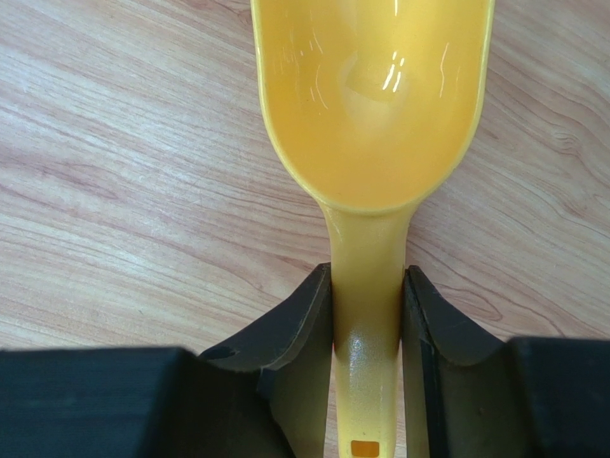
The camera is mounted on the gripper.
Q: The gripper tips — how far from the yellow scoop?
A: 7.2 centimeters
